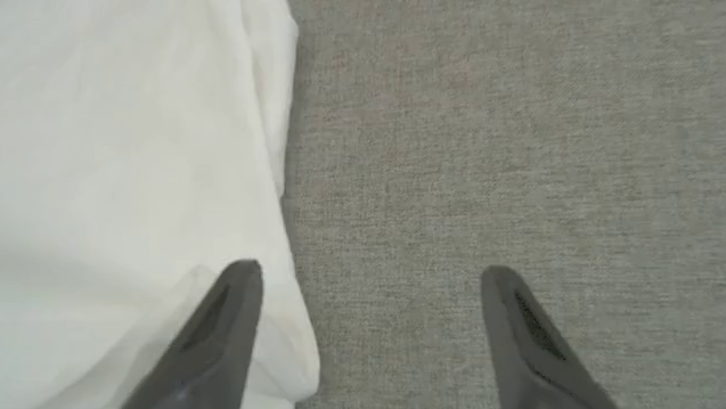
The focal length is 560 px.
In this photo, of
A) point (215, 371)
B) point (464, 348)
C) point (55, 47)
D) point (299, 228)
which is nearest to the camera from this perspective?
point (215, 371)

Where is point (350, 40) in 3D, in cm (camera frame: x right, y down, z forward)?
(-0.4, -5.7, 19.8)

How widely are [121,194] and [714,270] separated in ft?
0.573

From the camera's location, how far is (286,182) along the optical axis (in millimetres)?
185

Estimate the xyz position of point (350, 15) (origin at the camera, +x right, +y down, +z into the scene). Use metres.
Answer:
(-0.004, -0.067, 0.202)

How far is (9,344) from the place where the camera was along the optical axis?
0.179 m

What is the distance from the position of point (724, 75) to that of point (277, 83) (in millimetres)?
131

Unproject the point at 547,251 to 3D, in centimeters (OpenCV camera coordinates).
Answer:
(5.0, 1.3, 15.2)

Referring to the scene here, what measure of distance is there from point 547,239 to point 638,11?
7.5 centimetres

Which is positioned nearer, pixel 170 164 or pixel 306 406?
pixel 306 406

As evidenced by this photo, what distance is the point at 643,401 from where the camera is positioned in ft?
0.438

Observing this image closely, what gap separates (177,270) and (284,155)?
0.049m

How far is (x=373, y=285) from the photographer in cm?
16.3

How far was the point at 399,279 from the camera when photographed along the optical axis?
161 mm

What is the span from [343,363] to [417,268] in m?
0.034

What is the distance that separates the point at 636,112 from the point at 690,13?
0.035 m

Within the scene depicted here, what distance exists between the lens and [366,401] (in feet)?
0.494

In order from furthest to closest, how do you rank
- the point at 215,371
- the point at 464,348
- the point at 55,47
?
the point at 55,47 > the point at 464,348 > the point at 215,371

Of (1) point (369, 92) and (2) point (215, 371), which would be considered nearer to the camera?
(2) point (215, 371)

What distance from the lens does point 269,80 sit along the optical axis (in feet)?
0.617

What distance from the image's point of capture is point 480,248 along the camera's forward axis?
15.8cm

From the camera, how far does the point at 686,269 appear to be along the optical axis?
0.464 ft
